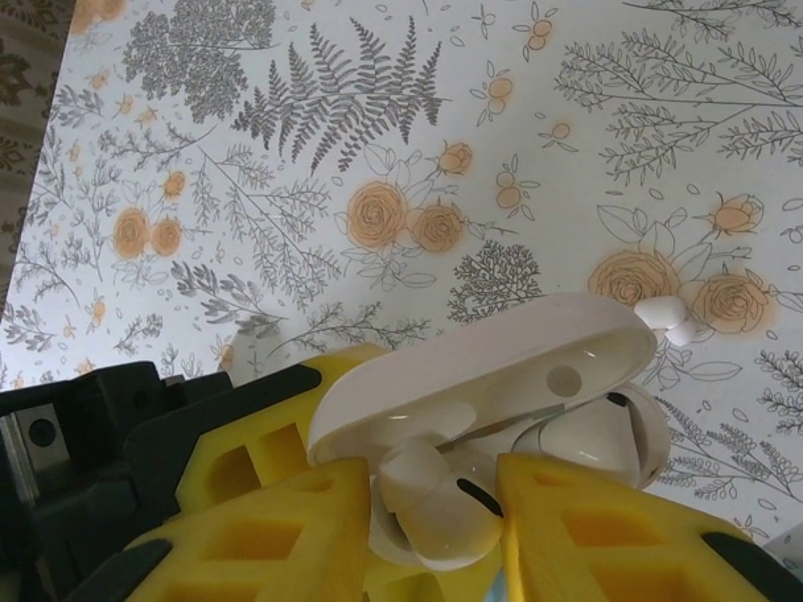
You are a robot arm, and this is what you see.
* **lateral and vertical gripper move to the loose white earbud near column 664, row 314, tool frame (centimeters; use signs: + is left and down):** [-10.4, 3.5]
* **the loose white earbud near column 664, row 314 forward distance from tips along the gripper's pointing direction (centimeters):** 12.8
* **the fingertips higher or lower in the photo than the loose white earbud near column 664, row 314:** lower
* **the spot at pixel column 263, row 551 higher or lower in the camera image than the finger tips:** lower
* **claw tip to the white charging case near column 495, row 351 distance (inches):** 1.2
